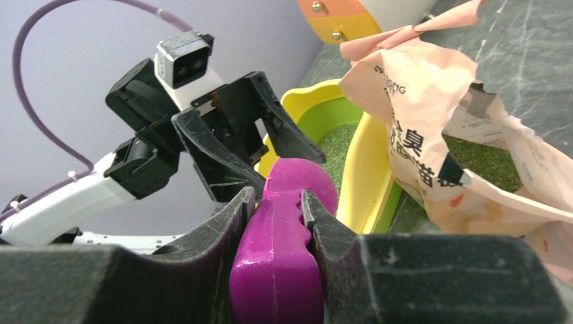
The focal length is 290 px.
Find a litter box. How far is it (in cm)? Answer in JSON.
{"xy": [317, 106], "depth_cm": 62.5}
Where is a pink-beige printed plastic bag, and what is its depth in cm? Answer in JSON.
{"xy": [409, 81], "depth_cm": 25.6}
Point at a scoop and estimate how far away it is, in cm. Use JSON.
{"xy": [275, 283], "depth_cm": 7.5}
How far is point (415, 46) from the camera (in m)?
0.245
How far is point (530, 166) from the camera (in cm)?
26.1
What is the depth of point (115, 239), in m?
0.493
